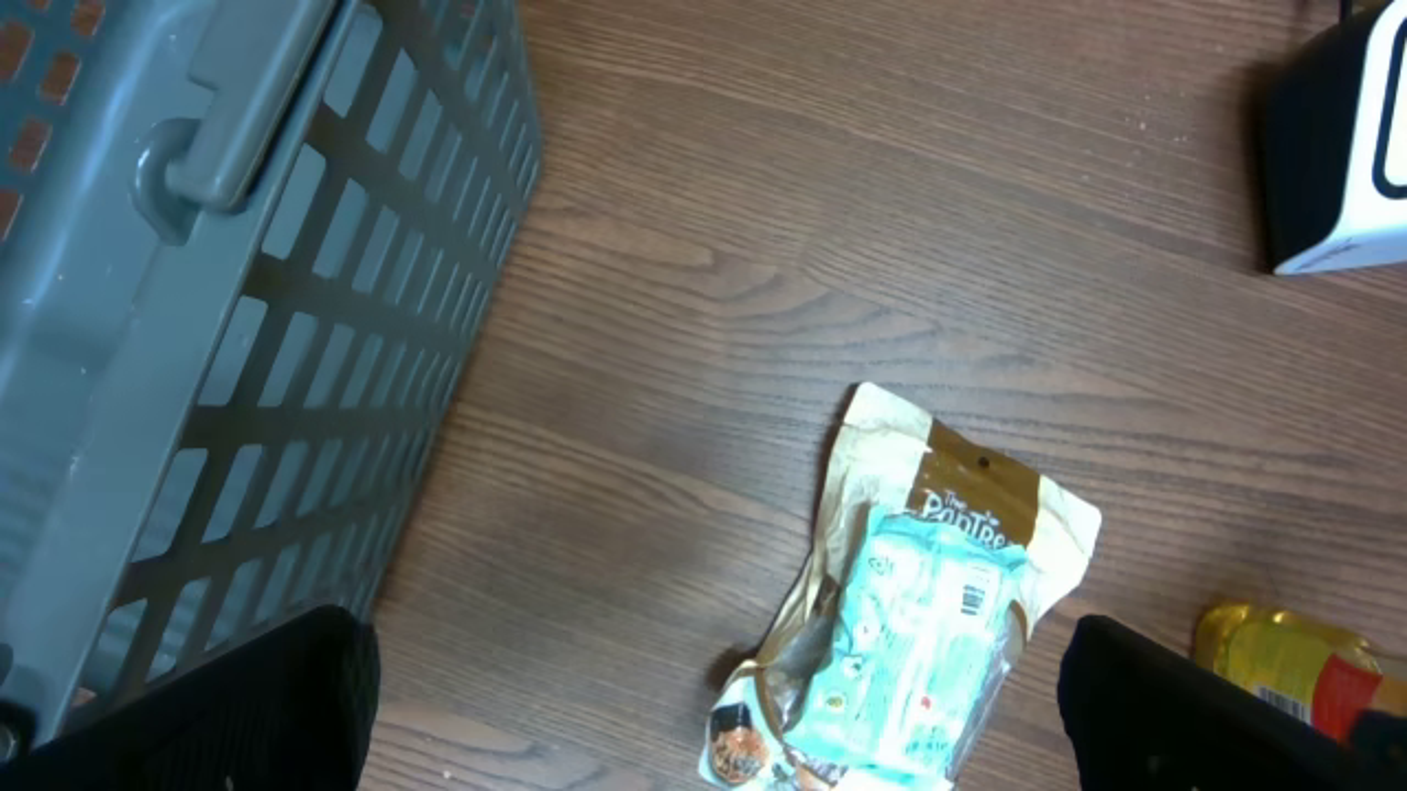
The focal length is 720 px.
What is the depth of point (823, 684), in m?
0.34
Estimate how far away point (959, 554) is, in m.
0.34
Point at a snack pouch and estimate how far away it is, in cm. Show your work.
Pixel: (955, 537)
Edges: (795, 584), (1002, 676)
Size in the image = sqrt((1002 - 795)^2 + (676 - 584)^2) = 227 px
True size ≈ 11.0 cm
Depth = focal length * true size / size in the image = 720 * 11.0 / 227 = 34.9 cm
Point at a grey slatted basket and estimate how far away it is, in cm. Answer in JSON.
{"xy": [363, 253], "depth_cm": 21.3}
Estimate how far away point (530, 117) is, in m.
0.34
